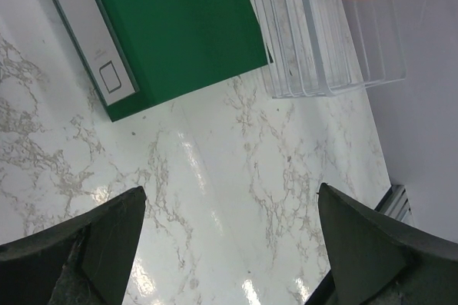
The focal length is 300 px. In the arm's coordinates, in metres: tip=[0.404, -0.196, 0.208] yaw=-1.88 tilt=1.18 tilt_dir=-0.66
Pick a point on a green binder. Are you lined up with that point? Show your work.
Green binder: at (184, 26)
Going straight down, the gripper lands at: (104, 200)
Offset right in the picture: about 0.047 m
Offset up in the picture: about 0.177 m
Picture right, in the arm's axes = (cos(yaw), sin(yaw)) = (cos(-1.88), sin(-1.88)) = (-0.304, -0.953)
Picture up, in the arm's axes = (-sin(yaw), cos(yaw)) = (0.953, -0.304)
Move = offset right * picture right + offset up * picture up = 0.047 * (-0.304, -0.953) + 0.177 * (0.953, -0.304) = (0.154, -0.099) m
Goal = tip + move = (0.404, -0.196) + (0.154, -0.099) = (0.558, -0.295) m
Distance to move = sqrt(0.154^2 + (-0.099)^2) = 0.183 m
Lined up (within 0.02 m)? 0.183 >= 0.02, so no
